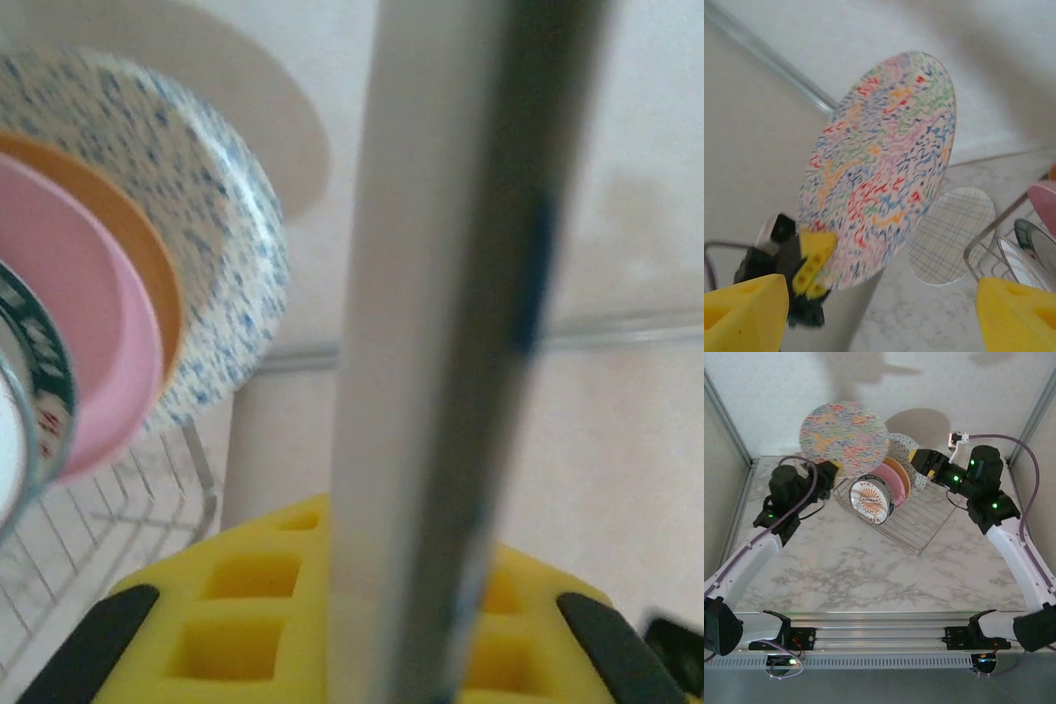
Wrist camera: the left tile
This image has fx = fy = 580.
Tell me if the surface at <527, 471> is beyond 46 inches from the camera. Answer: no
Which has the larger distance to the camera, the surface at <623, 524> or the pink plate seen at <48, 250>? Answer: surface at <623, 524>
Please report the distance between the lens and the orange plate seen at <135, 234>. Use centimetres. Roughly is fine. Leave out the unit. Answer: 30
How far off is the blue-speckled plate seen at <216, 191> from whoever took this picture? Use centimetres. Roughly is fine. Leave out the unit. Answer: 38
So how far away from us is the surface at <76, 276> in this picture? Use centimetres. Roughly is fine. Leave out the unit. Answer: 28
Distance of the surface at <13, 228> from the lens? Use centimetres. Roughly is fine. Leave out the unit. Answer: 26
